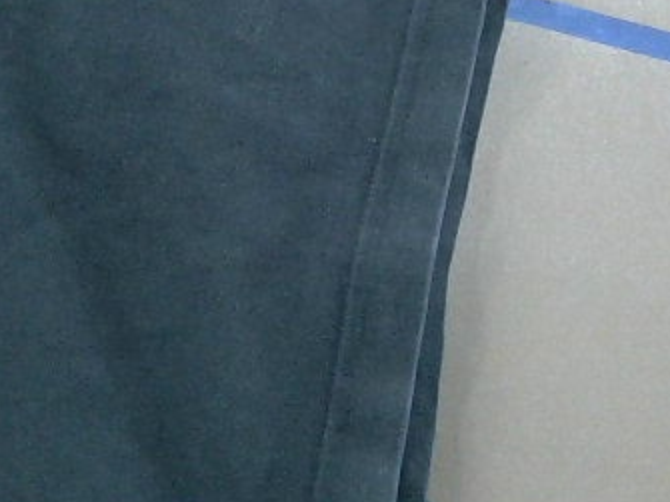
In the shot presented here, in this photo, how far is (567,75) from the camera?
11.43 inches

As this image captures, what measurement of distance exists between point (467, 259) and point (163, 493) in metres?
0.11

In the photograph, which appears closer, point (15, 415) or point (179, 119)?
point (15, 415)

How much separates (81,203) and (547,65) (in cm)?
14.9

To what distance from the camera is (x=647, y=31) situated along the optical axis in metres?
0.29

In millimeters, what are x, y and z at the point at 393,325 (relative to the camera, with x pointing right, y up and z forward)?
(16, -21, 260)

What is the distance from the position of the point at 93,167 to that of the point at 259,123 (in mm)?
49

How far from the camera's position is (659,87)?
0.29 metres

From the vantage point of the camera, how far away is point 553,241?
281mm

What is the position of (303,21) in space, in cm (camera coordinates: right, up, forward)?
(-1.0, 7.0, 27.7)

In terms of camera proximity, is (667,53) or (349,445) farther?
(667,53)

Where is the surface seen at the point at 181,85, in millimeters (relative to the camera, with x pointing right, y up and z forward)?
(-45, 48, 268)

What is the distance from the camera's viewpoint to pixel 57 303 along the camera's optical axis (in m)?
0.25

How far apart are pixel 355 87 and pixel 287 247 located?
0.174 feet

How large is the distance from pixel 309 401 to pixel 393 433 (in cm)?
2.5

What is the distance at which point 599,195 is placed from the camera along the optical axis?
28.4 centimetres

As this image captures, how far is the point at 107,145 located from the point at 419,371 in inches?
4.31

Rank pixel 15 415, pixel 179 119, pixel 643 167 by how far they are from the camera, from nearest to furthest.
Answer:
pixel 15 415, pixel 179 119, pixel 643 167

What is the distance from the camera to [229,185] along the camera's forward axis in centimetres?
26.5

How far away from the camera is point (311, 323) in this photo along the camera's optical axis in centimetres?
26.1

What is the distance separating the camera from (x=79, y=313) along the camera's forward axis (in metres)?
0.25

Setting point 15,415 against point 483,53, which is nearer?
point 15,415

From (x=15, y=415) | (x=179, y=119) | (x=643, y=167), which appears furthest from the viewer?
(x=643, y=167)
